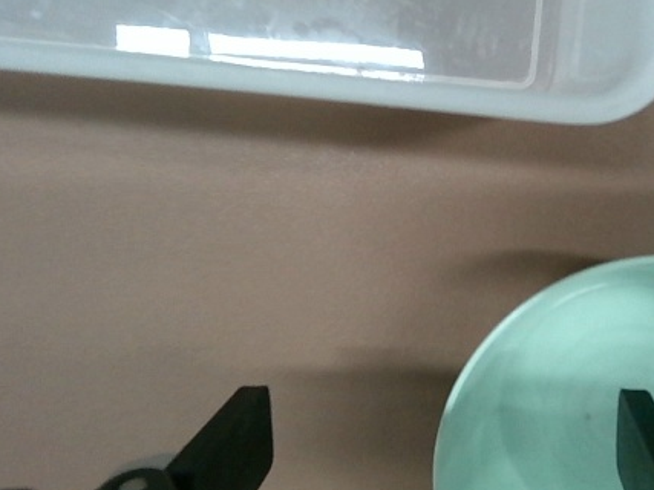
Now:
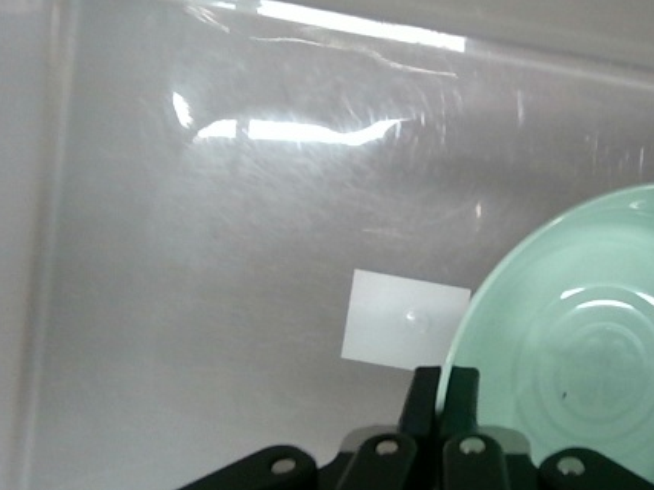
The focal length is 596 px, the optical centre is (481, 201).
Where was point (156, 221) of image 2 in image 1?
out of view
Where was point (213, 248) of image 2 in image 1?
out of view
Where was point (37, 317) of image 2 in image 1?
out of view
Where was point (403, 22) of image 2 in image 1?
out of view
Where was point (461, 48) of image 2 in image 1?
out of view
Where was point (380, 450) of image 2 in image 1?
on the gripper
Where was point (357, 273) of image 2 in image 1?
out of view
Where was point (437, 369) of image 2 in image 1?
on the gripper
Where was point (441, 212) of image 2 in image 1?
out of view
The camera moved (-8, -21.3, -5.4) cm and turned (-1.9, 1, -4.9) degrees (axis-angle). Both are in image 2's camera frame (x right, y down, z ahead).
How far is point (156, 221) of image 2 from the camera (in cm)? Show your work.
In image 1: out of view, so can't triangulate
Depth: about 22.3 cm
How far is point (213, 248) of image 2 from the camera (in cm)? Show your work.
In image 1: out of view, so can't triangulate
Depth: about 22.4 cm
